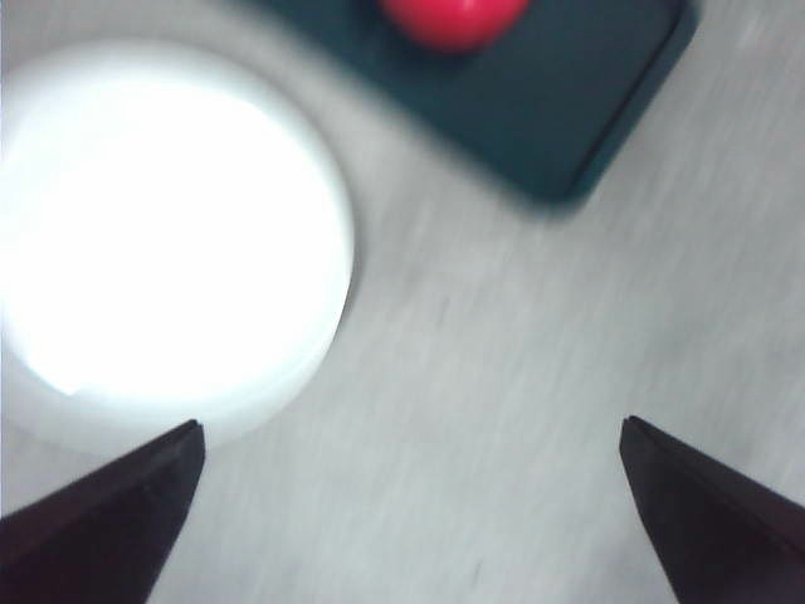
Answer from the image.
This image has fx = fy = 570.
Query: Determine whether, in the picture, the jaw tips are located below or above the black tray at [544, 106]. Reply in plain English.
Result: In the picture, the jaw tips are below the black tray at [544, 106].
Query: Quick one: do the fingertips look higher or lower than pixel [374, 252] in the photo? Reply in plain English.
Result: In the photo, the fingertips appear lower than pixel [374, 252].
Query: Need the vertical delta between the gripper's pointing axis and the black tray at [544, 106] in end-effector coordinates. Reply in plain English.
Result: 5.8 cm up in the wrist view.
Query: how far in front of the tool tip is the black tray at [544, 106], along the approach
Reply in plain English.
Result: Roughly 22.7 cm ahead of the tips.
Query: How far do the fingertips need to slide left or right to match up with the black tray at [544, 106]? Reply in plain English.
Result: It's 7.2 cm right.
